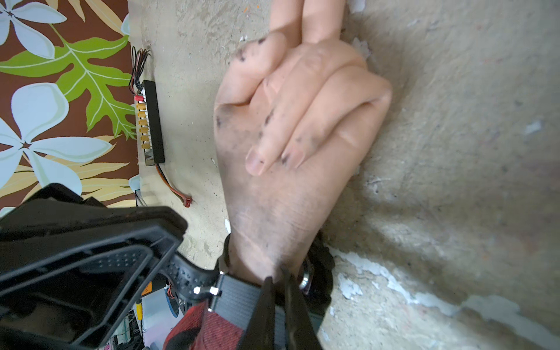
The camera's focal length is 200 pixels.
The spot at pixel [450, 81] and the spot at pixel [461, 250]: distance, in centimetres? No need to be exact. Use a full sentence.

A straight line from the spot at pixel [450, 81] to the spot at pixel [461, 250] would be 7 cm long.

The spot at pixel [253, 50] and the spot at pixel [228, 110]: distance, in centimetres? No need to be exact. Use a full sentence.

A straight line from the spot at pixel [253, 50] to the spot at pixel [228, 110] would be 3 cm long.

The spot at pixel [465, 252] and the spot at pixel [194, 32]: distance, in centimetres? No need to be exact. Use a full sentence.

A straight line from the spot at pixel [465, 252] to the spot at pixel [194, 32] would be 30 cm long.

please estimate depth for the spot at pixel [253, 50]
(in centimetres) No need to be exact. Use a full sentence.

The camera sees the spot at pixel [253, 50] at a depth of 8 cm.

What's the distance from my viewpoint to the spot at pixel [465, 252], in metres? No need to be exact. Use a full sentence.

The spot at pixel [465, 252] has a depth from the camera of 0.08 m.

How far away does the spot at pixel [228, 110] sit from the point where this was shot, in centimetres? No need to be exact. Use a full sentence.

The spot at pixel [228, 110] lies at roughly 10 cm from the camera.

